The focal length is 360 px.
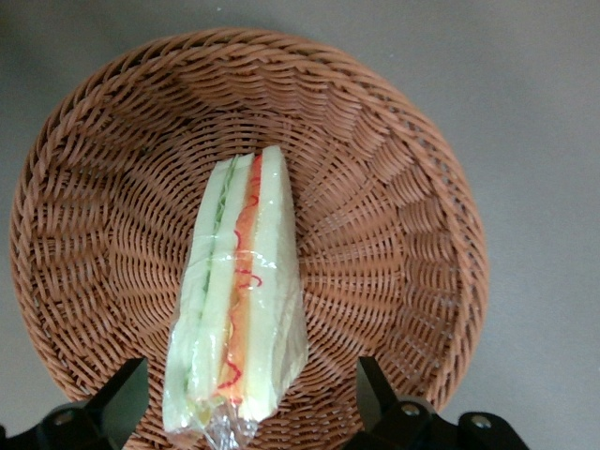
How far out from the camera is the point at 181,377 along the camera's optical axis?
15.7cm

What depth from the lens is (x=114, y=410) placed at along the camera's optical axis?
0.390ft

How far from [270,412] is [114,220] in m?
0.185

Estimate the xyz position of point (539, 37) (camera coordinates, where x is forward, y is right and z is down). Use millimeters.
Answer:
(225, 147, -120)

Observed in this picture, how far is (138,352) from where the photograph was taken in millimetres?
285

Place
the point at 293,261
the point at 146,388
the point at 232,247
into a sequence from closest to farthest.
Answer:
the point at 146,388 < the point at 232,247 < the point at 293,261

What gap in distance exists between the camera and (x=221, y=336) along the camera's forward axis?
0.161 m

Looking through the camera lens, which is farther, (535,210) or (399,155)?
(535,210)

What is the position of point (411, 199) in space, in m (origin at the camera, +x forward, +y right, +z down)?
(0.221, 0.066, -0.019)

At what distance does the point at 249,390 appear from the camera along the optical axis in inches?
5.94

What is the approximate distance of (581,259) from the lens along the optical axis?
0.251m

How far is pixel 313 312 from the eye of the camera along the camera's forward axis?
259 mm

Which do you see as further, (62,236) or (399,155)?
(62,236)

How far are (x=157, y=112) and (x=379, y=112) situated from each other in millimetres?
138

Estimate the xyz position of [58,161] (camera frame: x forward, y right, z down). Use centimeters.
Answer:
(22.0, -14.9, -4.1)

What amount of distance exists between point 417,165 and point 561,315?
0.554ft

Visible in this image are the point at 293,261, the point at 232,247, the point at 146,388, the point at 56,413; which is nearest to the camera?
the point at 56,413

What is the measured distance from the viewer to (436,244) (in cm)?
21.4

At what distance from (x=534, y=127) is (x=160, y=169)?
25.1cm

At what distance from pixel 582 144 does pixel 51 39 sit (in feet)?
1.205

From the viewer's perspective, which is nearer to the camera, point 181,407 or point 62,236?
point 181,407

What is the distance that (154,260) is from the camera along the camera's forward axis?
0.871 feet

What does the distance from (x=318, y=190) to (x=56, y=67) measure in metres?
0.206
